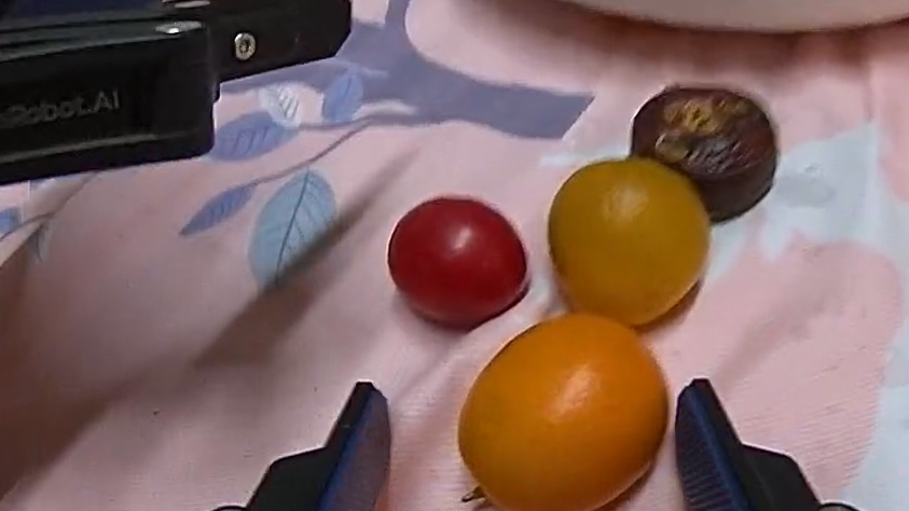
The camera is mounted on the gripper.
How much jaw opening does the orange at (560, 427) require? Measure in centimetres. A rough figure will do. 4 centimetres
